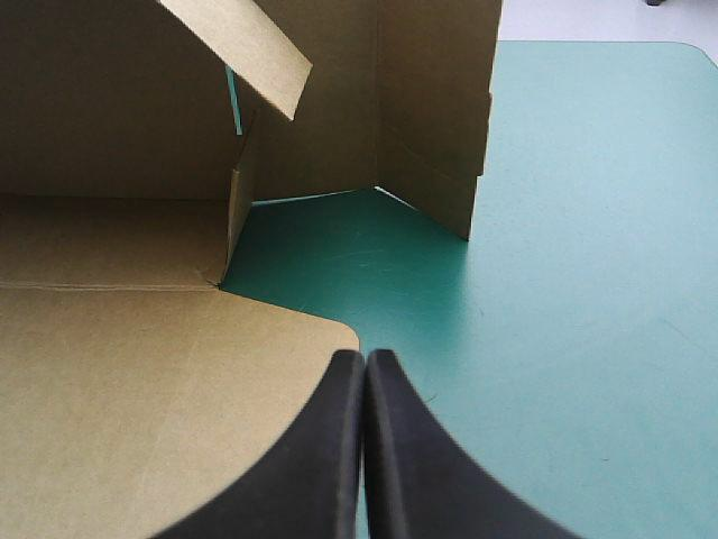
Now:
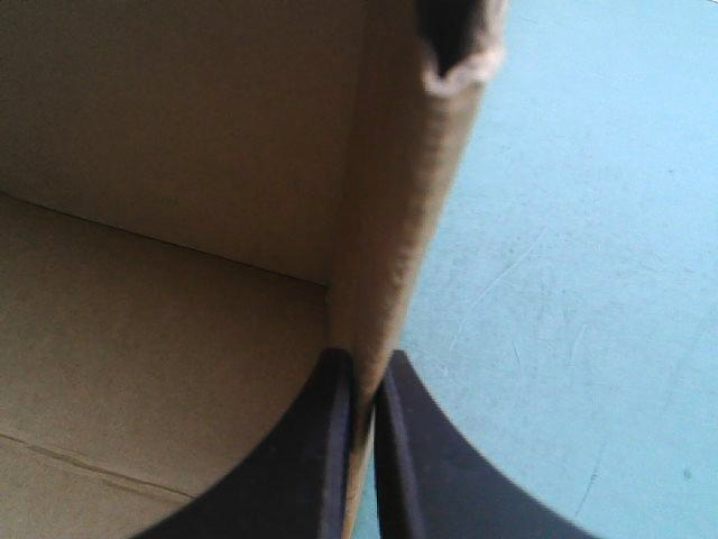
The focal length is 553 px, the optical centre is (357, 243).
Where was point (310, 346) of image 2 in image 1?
[200, 221]
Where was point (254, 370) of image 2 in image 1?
[170, 235]
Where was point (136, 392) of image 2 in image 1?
[106, 256]
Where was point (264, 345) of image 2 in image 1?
[174, 226]
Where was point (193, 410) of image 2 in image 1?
[140, 254]
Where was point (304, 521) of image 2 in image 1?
on the gripper
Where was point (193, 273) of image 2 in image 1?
[126, 209]
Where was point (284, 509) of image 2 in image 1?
on the gripper
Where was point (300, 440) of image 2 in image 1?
on the gripper
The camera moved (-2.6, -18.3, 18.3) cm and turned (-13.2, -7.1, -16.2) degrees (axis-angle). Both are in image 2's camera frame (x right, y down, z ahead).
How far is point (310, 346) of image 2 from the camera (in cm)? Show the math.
In image 1: (200, 221)
Lens distortion: small
With the camera's turn undone = (200, 221) rotated by (13.2, 7.1, 16.2) degrees = (297, 59)
Disparity in y = 59 - 346 = -287 px
Pixels from centre = 59 - 243 = -184 px
Depth = (focal length * move down - pixels from centre * move ahead) / disparity = (553 * (-18.3) - (-184) * 18.3) / (-287) = (-10119.9 - (-3367.2)) / (-287) = -6752.7 / (-287) = 23.5 cm
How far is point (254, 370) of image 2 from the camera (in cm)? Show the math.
In image 1: (170, 235)
Lens distortion: small
With the camera's turn undone = (170, 235) rotated by (13.2, 7.1, 16.2) degrees = (265, 65)
Disparity in y = 65 - 370 = -305 px
Pixels from centre = 65 - 243 = -178 px
Depth = (focal length * move down - pixels from centre * move ahead) / disparity = (553 * (-18.3) - (-178) * 18.3) / (-305) = (-10119.9 - (-3257.4)) / (-305) = -6862.5 / (-305) = 22.5 cm
